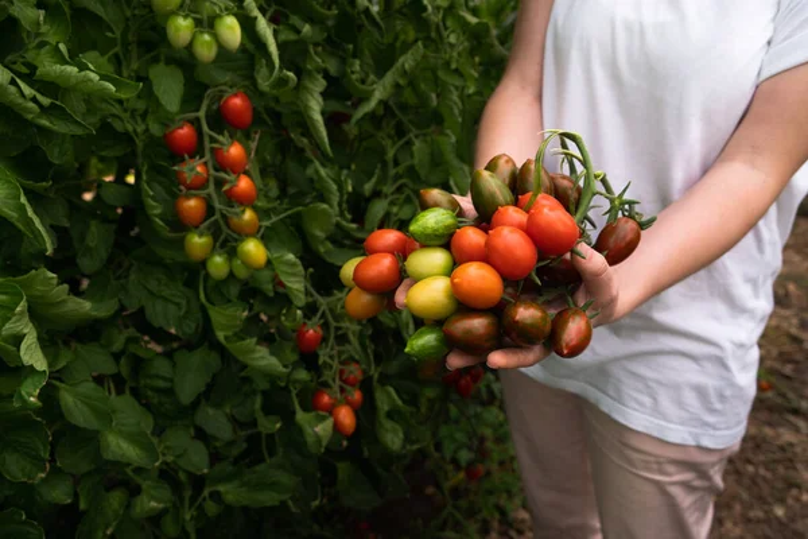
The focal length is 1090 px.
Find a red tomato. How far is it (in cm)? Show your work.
Position in the image: (552, 229)
Opposite edges: (535, 205), (568, 251)
Span in the image = √((568 − 535)² + (251 − 205)²) = 57 px
Real span ≈ 4.5 cm
Distance from the camera = focal length × real span / span in the image = 1090 × 4.5 / 57 = 86.1 cm
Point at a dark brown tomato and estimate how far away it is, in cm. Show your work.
Position in the image: (473, 332)
Opposite edges: (443, 328), (498, 336)
Span in the image = √((498 − 443)² + (336 − 328)²) = 56 px
Real span ≈ 4.6 cm
Distance from the camera = focal length × real span / span in the image = 1090 × 4.6 / 56 = 89.5 cm
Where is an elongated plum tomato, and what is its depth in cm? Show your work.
Position in the image: (477, 284)
Opposite edges: (451, 272), (501, 297)
Span in the image = √((501 − 451)² + (297 − 272)²) = 56 px
Real span ≈ 4.4 cm
Distance from the camera = focal length × real span / span in the image = 1090 × 4.4 / 56 = 85.6 cm
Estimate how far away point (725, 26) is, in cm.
100.6
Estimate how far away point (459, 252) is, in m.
0.91
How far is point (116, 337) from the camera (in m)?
1.10
